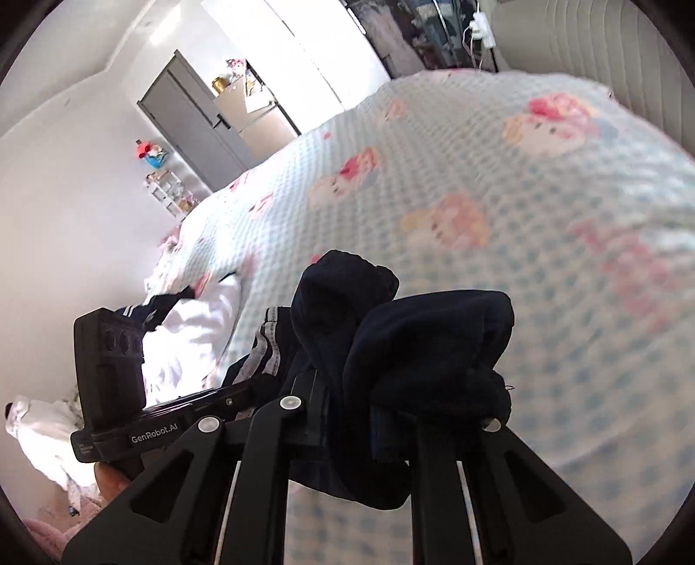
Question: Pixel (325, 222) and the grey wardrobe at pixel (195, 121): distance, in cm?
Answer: About 276.2cm, straight-line.

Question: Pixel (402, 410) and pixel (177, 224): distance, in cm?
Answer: About 304.5cm, straight-line.

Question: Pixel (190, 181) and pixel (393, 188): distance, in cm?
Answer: About 295.6cm, straight-line.

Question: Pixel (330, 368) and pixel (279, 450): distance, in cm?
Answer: About 4.0cm, straight-line.

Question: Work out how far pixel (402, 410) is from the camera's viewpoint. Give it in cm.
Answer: Estimated at 7.7cm.

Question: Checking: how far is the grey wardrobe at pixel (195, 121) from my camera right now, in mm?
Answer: Its depth is about 2166mm.

